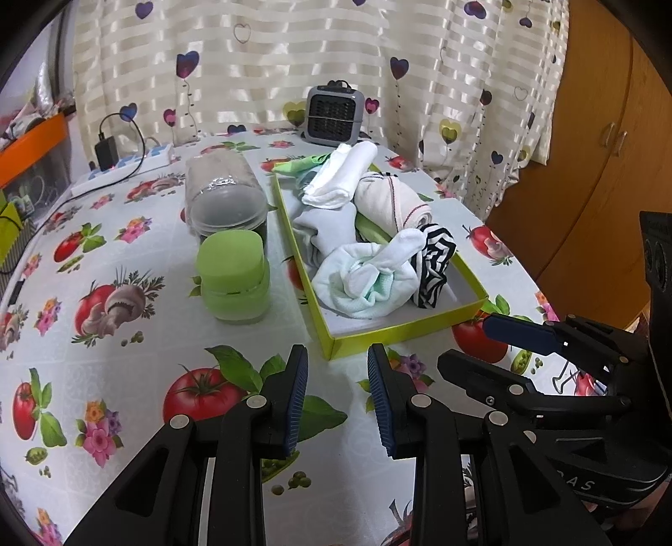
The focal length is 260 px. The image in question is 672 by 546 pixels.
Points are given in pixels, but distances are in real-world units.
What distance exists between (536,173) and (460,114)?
400 mm

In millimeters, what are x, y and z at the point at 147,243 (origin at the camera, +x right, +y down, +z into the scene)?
(-222, -50, 245)

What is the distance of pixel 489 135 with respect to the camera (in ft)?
2.206

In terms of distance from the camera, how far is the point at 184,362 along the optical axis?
0.168m

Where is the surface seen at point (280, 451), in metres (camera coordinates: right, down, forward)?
(-0.017, 0.050, 0.066)

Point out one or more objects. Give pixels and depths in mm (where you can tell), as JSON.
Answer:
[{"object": "green-lidded jar", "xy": [233, 277], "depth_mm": 156}, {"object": "small grey heater", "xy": [335, 114], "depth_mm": 437}, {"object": "black-and-white striped roll", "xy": [435, 269], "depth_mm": 213}, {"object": "white folded cloth", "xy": [340, 177], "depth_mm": 206}, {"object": "yellow-green shallow box", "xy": [403, 332], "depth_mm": 190}, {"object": "clear dark-filled jar", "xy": [227, 206]}]

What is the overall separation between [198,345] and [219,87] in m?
0.555

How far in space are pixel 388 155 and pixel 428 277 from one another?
39.5 cm

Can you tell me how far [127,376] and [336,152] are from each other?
28.2 centimetres

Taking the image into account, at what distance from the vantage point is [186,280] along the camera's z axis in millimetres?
219

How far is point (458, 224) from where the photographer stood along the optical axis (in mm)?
342

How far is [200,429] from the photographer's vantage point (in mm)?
67

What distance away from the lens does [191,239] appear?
0.256m

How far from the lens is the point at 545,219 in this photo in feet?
2.276

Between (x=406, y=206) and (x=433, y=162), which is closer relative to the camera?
(x=406, y=206)

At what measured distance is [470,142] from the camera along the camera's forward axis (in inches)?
28.67

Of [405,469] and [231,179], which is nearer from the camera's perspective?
[405,469]

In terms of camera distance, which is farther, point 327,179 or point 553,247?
point 553,247
